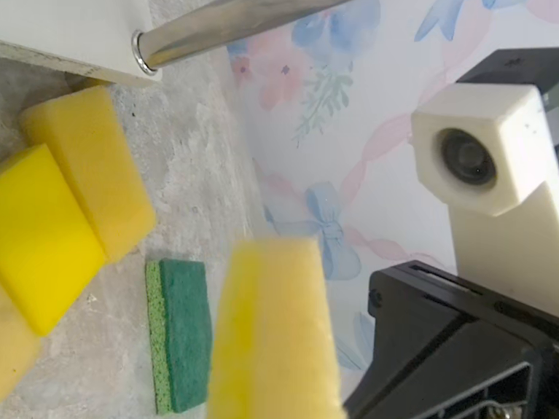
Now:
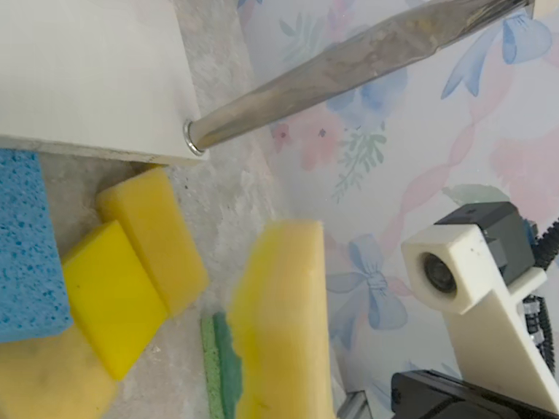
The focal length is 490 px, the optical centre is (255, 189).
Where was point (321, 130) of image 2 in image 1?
[284, 66]
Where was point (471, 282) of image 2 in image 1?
moved
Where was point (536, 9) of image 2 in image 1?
out of view
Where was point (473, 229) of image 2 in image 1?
moved
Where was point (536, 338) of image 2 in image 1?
moved
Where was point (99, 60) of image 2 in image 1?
out of view
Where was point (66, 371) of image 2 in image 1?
out of view
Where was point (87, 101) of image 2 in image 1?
out of view
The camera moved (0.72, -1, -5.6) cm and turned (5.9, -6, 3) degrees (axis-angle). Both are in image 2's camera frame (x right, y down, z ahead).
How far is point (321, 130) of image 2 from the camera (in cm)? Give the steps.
In image 1: (284, 66)
Lens distortion: small, but non-square pixels can throw off triangulation
Estimated depth ≈ 81.3 cm
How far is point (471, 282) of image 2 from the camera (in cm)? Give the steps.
In image 1: it moved, so can't triangulate
Estimated depth ≈ 20.0 cm
